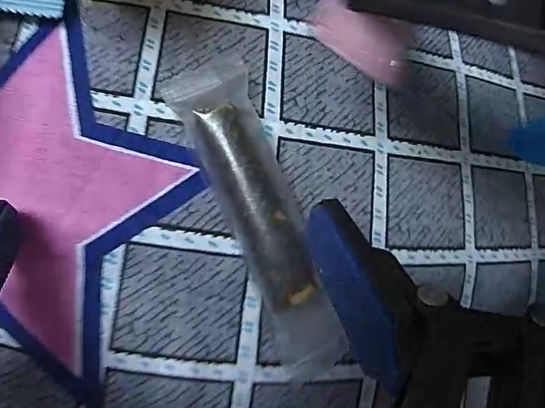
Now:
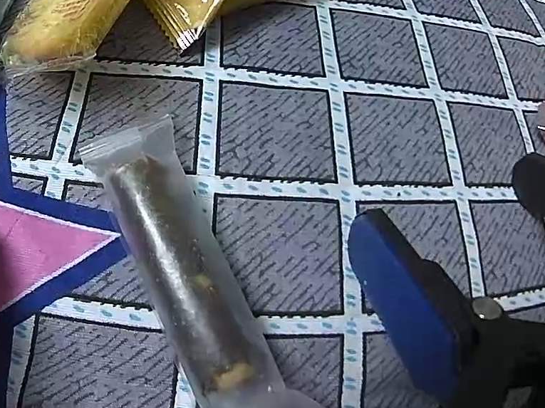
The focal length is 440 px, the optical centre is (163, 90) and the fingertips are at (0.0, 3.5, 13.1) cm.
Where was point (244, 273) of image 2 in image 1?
[300, 208]
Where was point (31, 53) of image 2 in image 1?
out of view
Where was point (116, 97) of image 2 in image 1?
[191, 38]
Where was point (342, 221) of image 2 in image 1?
[375, 170]
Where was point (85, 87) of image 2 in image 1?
[162, 25]
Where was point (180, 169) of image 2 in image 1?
[255, 115]
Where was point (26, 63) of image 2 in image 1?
out of view
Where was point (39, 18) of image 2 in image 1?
out of view
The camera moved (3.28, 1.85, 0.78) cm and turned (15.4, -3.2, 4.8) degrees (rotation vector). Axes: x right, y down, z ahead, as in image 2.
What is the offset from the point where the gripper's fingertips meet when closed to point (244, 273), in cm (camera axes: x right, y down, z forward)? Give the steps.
In image 1: (300, 208)
Lens distortion: large, but it mostly cancels out here
Corrected for the turn = (300, 208) rotated by (-15.4, 3.2, -4.8) degrees = (362, 337)
Shift in x = 362 - 244 = 118 px
Pixels from centre = 362 - 163 = 199 px
Depth = (focal length * move right - pixels from centre * move ahead) / shift = (440 * 3.28 - 199 * 0.78) / 118 = (1443.2 - 155.22) / 118 = 1287.98 / 118 = 10.9 cm
Right of the camera ~ 2.1 cm
Down from the camera ~ 4.8 cm
From the fingertips = (right, down, depth) - fingertips = (2.1, 4.8, 10.9) - (0.0, 3.5, 13.1) = (2.1, 1.3, -2.2) cm
If I closed now, would that point be between the fingertips? maybe
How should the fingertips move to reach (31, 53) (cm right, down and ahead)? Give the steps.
In image 1: out of view, so can't triangulate
Estimated depth ~ 12.5 cm
Right of the camera ~ -3.9 cm
Down from the camera ~ -1.1 cm
From the fingertips = (right, down, depth) - fingertips = (-3.9, -1.1, 12.5) - (0.0, 3.5, 13.1) = (-3.9, -4.6, -0.6) cm
If I closed now, would that point be between the fingertips? no
